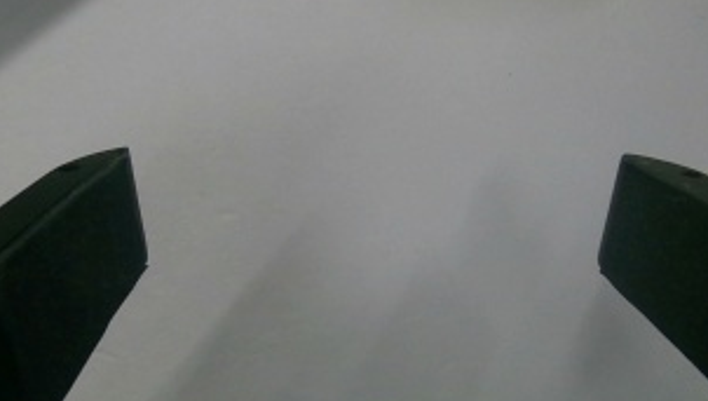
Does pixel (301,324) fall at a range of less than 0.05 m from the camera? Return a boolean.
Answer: False
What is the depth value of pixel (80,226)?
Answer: Approx. 0.078 m.
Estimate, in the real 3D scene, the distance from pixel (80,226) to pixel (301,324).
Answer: Approx. 0.062 m.
